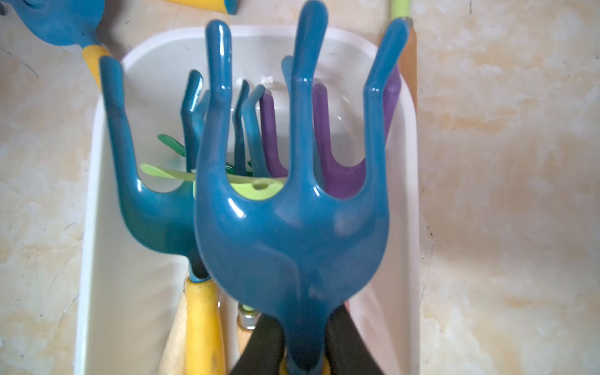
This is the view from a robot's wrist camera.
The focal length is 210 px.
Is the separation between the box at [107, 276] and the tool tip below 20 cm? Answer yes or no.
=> yes
